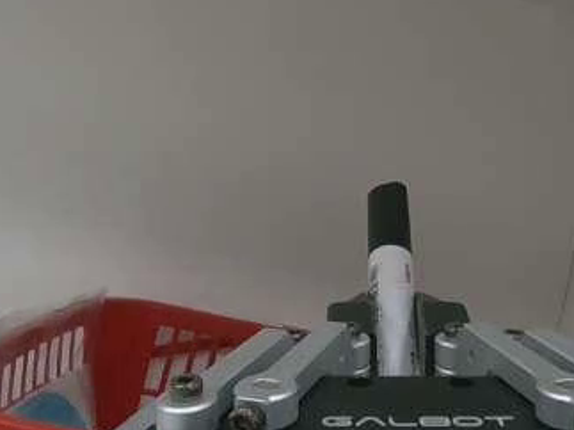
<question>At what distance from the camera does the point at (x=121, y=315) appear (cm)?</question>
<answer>38.0 cm</answer>
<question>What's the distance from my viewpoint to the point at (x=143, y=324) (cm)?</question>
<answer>38.4 cm</answer>
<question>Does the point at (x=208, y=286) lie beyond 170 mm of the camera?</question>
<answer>yes</answer>
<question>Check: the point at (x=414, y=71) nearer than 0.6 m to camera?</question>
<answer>yes</answer>
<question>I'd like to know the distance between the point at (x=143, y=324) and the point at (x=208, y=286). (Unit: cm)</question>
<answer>4.0 cm</answer>
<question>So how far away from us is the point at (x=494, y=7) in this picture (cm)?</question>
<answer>37.2 cm</answer>
